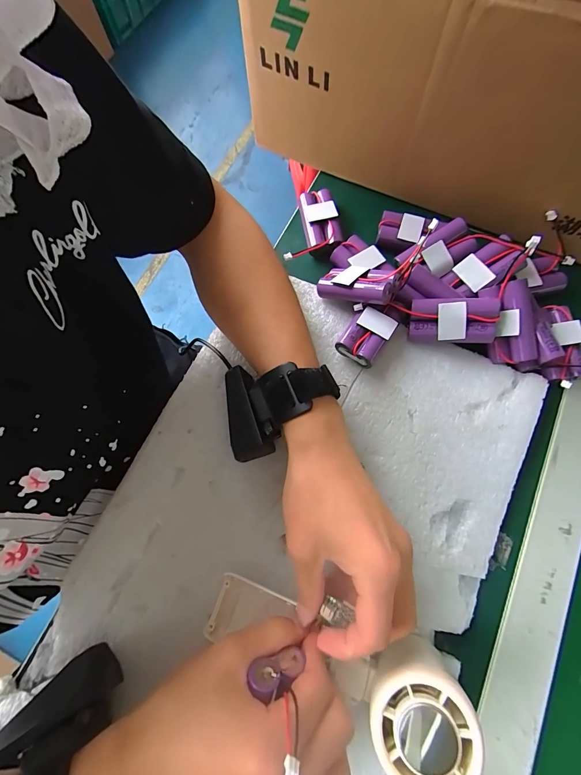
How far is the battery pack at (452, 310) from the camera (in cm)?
26.8
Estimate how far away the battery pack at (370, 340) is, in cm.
27.9
